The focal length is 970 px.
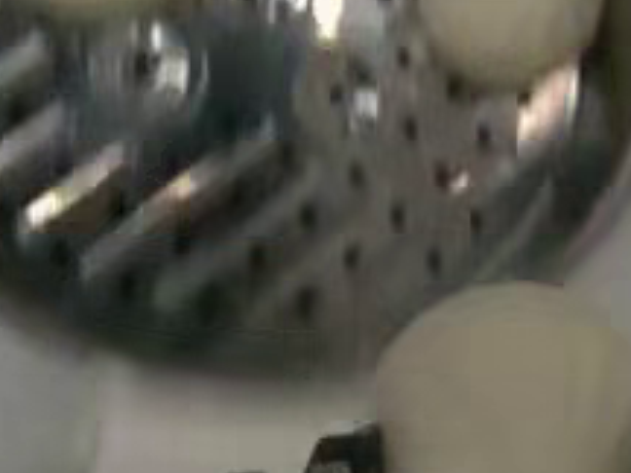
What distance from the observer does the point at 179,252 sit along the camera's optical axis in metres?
0.357

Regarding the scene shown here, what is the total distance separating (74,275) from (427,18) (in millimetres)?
157

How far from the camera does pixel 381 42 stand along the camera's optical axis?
0.375m

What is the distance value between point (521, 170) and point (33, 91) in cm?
18.4

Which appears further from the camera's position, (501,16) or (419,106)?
(419,106)

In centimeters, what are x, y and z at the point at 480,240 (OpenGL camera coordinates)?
(6.7, -0.2, -38.2)

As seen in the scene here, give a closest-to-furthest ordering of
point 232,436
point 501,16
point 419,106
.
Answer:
point 501,16 < point 419,106 < point 232,436

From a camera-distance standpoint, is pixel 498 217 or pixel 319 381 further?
pixel 498 217

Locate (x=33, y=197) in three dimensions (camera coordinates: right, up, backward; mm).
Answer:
(-94, 13, -348)

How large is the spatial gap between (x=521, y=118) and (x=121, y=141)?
0.155 metres

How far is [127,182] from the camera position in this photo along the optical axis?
0.355 metres

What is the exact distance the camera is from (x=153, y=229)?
35.6 cm

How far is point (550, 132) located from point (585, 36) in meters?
0.044

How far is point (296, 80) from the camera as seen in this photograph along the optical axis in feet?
1.212

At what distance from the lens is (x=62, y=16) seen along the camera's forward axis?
34.7 cm

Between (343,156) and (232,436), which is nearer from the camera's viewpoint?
(343,156)

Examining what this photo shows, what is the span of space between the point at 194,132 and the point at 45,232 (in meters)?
0.061

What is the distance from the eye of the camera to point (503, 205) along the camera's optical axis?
38.3 cm

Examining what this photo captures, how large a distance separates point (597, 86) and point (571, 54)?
0.018 metres

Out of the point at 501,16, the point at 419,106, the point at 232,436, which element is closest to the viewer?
the point at 501,16

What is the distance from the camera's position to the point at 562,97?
38.1cm

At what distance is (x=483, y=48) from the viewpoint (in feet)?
1.158

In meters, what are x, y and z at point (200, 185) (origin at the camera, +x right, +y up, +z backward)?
(-0.040, 0.019, -0.361)
